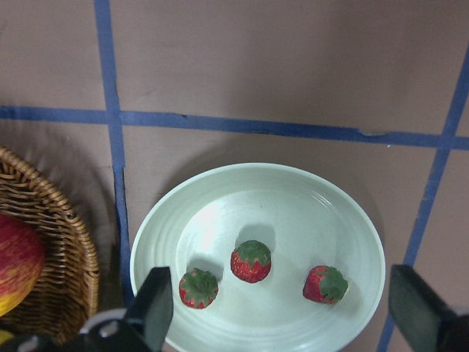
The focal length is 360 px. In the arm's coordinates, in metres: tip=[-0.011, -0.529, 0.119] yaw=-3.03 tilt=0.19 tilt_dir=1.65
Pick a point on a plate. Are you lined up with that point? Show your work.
Plate: pixel (260, 326)
Where the gripper would land: (273, 181)
Gap right in the picture ~ -0.012 m
Gap up in the picture ~ -0.143 m
Picture right, in the arm's axes = (cos(yaw), sin(yaw)) = (cos(-3.03), sin(-3.03)) = (-0.994, -0.111)
Picture up, in the arm's axes = (-sin(yaw), cos(yaw)) = (0.111, -0.994)
Move = gap right * picture right + gap up * picture up = -0.012 * (-0.994, -0.111) + (-0.143) * (0.111, -0.994) = (-0.004, 0.143) m
New position = tip + move = (-0.011, -0.529) + (-0.004, 0.143) = (-0.015, -0.386) m
Length of the move = sqrt((-0.004)**2 + 0.143**2) = 0.143 m
Lined up (within 0.02 m)? 0.143 >= 0.02, so no
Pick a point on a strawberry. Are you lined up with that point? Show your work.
Strawberry: pixel (250, 259)
Where the gripper would land: (273, 181)
Gap right in the picture ~ -0.018 m
Gap up in the picture ~ -0.055 m
Picture right, in the arm's axes = (cos(yaw), sin(yaw)) = (cos(-3.03), sin(-3.03)) = (-0.994, -0.111)
Picture up, in the arm's axes = (-sin(yaw), cos(yaw)) = (0.111, -0.994)
Move = gap right * picture right + gap up * picture up = -0.018 * (-0.994, -0.111) + (-0.055) * (0.111, -0.994) = (0.012, 0.057) m
New position = tip + move = (-0.011, -0.529) + (0.012, 0.057) = (0.001, -0.472) m
Length of the move = sqrt(0.012**2 + 0.057**2) = 0.058 m
Lined up (within 0.02 m)? 0.058 >= 0.02, so no
